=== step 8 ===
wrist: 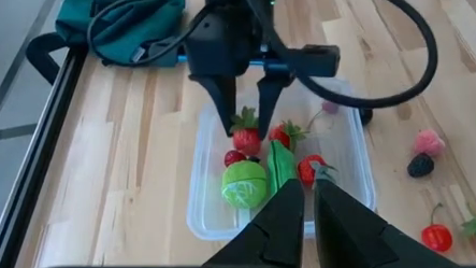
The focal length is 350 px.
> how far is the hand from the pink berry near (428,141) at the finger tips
About 31.2 cm
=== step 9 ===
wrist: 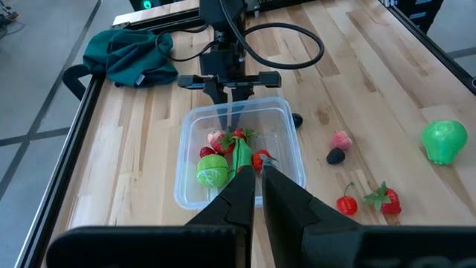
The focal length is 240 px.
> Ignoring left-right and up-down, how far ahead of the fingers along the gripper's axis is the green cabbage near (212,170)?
About 21.6 cm
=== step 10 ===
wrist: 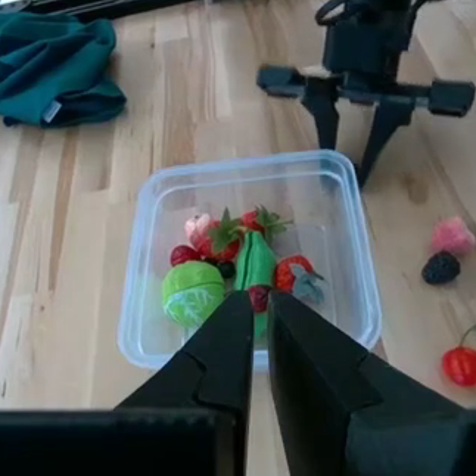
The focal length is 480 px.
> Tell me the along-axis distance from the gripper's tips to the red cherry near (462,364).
About 16.7 cm
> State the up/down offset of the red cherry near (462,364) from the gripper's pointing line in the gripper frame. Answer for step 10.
Down by 13.2 cm
